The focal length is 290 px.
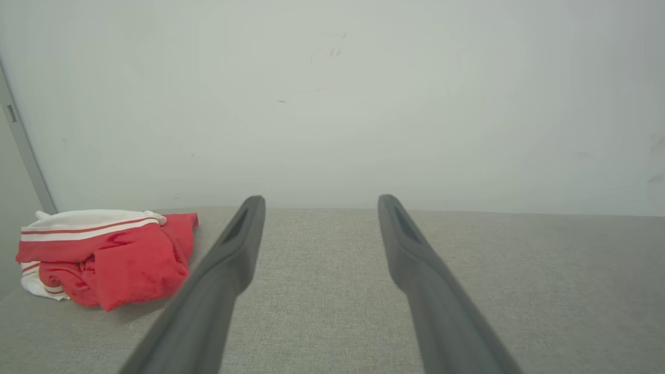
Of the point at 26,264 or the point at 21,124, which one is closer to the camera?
the point at 26,264

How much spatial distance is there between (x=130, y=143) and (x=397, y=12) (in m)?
0.626

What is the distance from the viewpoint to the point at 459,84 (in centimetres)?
56.6

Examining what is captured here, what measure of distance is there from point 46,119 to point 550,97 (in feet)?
3.588

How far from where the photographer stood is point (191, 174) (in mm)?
658

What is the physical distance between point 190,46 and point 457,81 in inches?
20.95

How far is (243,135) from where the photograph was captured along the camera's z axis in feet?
2.028

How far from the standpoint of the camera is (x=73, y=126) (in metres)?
0.622

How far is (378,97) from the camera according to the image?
1.902 ft

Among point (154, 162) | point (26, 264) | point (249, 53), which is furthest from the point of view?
point (154, 162)

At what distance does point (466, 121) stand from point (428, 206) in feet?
0.675

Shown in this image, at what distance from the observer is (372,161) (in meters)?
0.632

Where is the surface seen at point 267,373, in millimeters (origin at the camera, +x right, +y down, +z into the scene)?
(-53, 150, 229)

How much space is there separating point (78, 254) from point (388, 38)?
57.2cm

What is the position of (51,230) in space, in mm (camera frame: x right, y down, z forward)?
(-322, 50, 314)

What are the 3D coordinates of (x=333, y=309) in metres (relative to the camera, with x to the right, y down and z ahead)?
(0.001, 0.121, 0.286)

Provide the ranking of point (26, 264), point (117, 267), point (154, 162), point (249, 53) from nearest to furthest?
point (117, 267), point (26, 264), point (249, 53), point (154, 162)

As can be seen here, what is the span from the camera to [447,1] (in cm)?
51.1

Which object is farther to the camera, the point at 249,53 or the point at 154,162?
the point at 154,162

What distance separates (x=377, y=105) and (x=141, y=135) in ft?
1.703

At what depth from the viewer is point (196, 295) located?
6.7cm

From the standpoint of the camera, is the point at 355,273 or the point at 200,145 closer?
the point at 355,273

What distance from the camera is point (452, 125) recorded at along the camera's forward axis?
0.598 metres
